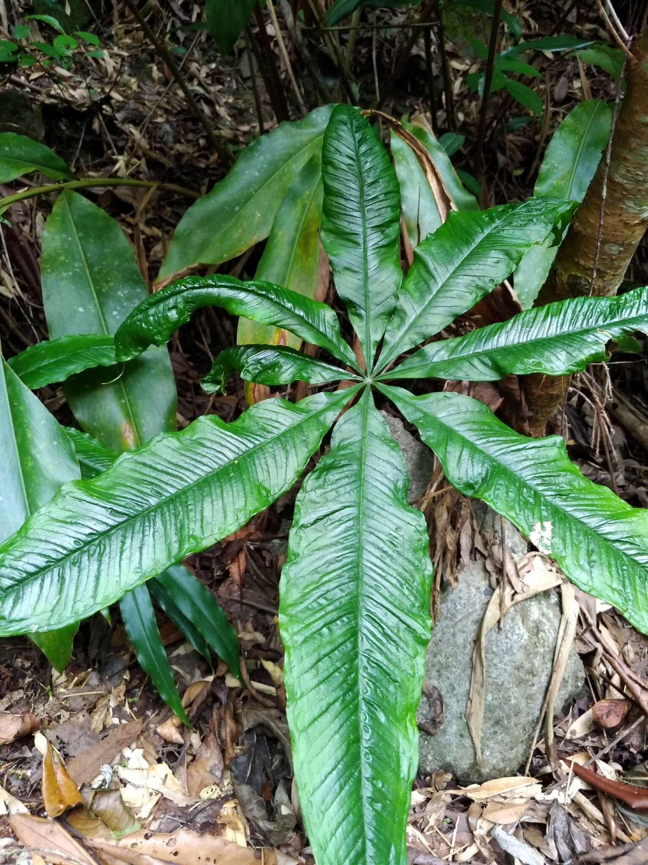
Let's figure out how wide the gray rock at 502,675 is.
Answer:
About 12.4 cm.
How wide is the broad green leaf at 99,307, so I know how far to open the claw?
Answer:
About 8.9 cm.
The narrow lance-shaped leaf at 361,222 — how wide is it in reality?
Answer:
About 5.5 cm.
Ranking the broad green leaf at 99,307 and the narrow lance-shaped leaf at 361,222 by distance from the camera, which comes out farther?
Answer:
The broad green leaf.
